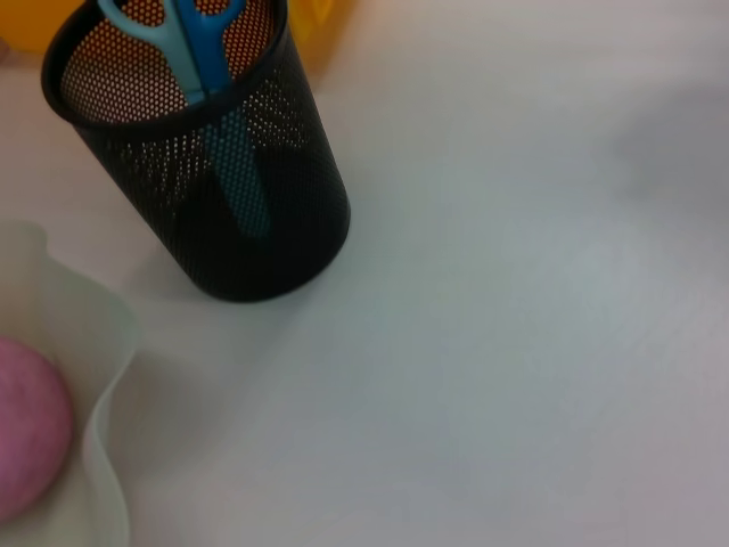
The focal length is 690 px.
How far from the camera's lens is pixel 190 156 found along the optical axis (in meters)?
0.218

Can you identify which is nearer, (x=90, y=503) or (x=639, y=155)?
(x=90, y=503)

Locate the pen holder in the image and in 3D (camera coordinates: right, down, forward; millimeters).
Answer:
(218, 171), at (-45, -34, 227)

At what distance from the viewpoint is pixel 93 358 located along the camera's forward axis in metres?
0.249

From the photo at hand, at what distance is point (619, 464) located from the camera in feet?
0.736

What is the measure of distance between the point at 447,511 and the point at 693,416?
0.086 metres

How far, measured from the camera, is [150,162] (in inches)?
8.57

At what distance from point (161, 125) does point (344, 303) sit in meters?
0.107

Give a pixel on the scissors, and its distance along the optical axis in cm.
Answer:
(199, 47), 24.1 cm

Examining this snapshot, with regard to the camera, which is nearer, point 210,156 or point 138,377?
point 210,156

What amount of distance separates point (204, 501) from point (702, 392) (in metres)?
0.174

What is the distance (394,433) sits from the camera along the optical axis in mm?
246

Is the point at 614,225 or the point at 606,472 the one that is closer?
the point at 606,472

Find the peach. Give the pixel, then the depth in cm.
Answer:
[29,438], 23.2 cm

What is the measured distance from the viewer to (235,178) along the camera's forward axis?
0.763 feet

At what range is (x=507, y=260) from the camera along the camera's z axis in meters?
0.274

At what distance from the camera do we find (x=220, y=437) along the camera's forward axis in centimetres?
25.9

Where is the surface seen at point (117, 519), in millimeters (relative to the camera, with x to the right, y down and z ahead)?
(-75, 76, 219)

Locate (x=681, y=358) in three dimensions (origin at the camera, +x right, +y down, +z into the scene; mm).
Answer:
(111, 28, 238)

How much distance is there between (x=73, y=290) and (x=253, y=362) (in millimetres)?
71
